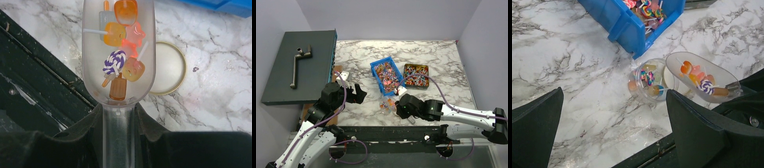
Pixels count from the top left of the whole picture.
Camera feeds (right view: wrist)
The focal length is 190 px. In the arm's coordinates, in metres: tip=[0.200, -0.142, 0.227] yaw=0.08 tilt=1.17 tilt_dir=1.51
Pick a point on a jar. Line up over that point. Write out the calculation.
Jar: at (651, 79)
Going straight down, the gripper lands at: (581, 110)
Error right in the picture ≈ 0.134 m
Error up in the picture ≈ 0.062 m
Picture right, in the arm's axes = (cos(yaw), sin(yaw)) = (cos(0.08), sin(0.08)) = (0.997, 0.080)
Picture up, in the arm's axes = (-sin(yaw), cos(yaw)) = (-0.080, 0.997)
Move = error right × picture right + error up × picture up = 0.134 × (0.997, 0.080) + 0.062 × (-0.080, 0.997) = (0.129, 0.073) m
Target = tip + move = (0.200, -0.142) + (0.129, 0.073) = (0.329, -0.069) m
Length of the move = √(0.129² + 0.073²) = 0.148 m
Lined up before moving (within 0.02 m)? 0.148 ≥ 0.02, so no
